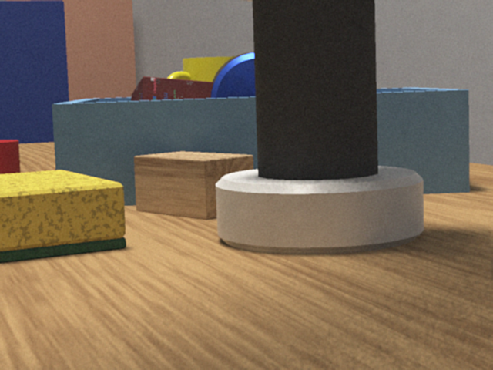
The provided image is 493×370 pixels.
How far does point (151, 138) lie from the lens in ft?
2.312

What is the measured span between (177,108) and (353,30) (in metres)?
0.226

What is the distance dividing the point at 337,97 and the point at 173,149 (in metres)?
0.226

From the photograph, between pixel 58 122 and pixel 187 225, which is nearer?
pixel 187 225

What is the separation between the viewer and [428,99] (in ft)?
2.329

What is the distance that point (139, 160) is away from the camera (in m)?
0.669

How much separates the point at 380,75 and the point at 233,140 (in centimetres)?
328.2

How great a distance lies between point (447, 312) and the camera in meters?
0.363

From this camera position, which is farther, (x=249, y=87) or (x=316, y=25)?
(x=249, y=87)

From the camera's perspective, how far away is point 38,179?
55.4 centimetres

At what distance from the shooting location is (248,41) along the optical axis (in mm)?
4279

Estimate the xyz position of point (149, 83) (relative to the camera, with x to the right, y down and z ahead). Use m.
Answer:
(-0.076, -0.080, 0.771)

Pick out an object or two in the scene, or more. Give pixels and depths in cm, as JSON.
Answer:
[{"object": "block", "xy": [183, 182], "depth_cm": 63.6}]

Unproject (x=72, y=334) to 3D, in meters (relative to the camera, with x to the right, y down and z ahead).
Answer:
(-0.062, 0.053, 0.350)

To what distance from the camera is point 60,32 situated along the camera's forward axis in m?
2.519

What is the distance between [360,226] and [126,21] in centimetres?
362.7

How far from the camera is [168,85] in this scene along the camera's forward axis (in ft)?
2.545

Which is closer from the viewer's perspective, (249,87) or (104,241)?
(104,241)
